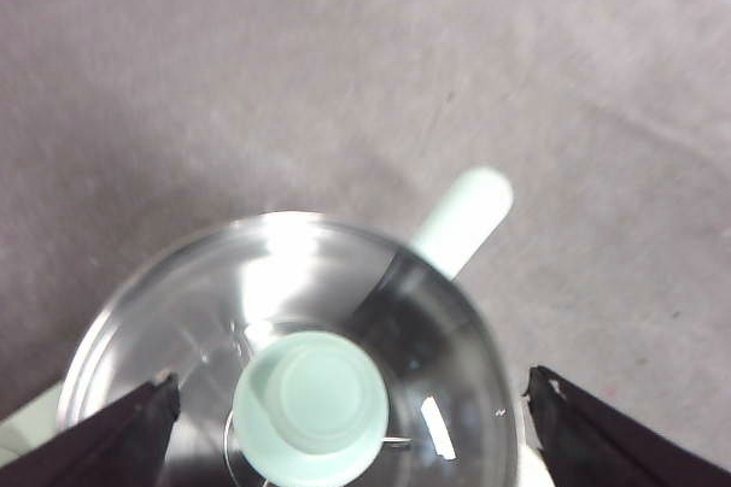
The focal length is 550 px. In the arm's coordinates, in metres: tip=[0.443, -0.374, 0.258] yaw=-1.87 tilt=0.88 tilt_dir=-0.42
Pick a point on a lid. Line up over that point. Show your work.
Lid: pixel (226, 299)
Spot straight below the gripper: (339, 422)
Gap right in the image ≈ -0.040 m
Gap up in the image ≈ 0.057 m
Image right, in the arm's axes = (cos(yaw), sin(yaw)) = (cos(-1.87), sin(-1.87)) = (-0.295, -0.956)
Image up, in the arm's axes = (-sin(yaw), cos(yaw)) = (0.956, -0.295)
Move = gap right × image right + gap up × image up = -0.040 × (-0.295, -0.956) + 0.057 × (0.956, -0.295) = (0.066, 0.021) m
Goal = tip + move = (0.443, -0.374) + (0.066, 0.021) = (0.509, -0.353) m
Length of the move = √(0.066² + 0.021²) = 0.069 m
Lined up before moving (within 0.02 m)? 0.069 ≥ 0.02, so no
